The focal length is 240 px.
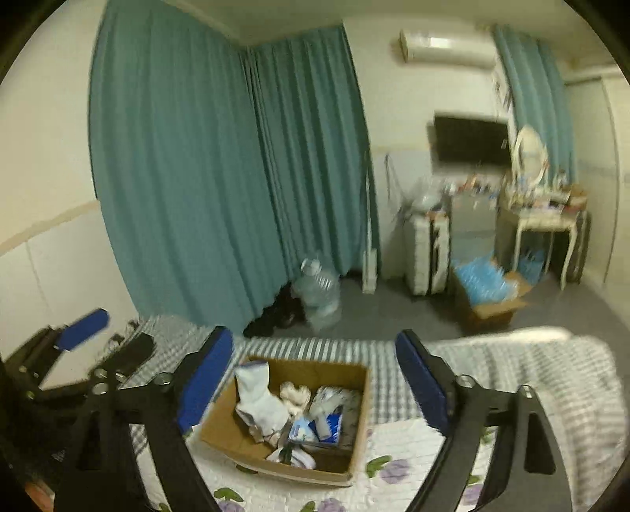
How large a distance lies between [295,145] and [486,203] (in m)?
1.617

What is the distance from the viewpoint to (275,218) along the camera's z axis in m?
2.169

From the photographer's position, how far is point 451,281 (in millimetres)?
1593

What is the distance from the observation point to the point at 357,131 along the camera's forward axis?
180.2 centimetres

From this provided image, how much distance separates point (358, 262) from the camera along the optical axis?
2246 millimetres

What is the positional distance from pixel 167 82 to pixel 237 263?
1.256m

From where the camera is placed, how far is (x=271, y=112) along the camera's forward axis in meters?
1.834

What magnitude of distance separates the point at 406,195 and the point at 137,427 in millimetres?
2128

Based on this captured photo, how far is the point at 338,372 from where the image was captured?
0.373 metres

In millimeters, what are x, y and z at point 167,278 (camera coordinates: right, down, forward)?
(-687, 65, 984)

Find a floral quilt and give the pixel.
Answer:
(394, 473)

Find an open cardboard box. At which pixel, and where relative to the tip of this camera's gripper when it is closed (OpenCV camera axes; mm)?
(221, 425), offset (-151, 224, 178)

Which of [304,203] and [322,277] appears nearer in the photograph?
[322,277]

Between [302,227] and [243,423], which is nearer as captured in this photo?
[243,423]

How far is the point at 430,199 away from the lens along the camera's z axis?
1.538m

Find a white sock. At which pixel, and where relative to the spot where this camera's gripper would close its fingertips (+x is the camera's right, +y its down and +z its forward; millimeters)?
[256,390], offset (-99, 176, 233)

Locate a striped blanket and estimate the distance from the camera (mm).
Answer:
[492, 366], 375 mm

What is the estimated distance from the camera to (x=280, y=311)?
1.896 metres

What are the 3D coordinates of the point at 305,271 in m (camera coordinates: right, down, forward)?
(-0.061, 0.045, 1.615)

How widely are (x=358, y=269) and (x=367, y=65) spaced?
6.208 feet

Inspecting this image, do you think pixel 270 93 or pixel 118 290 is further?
pixel 270 93
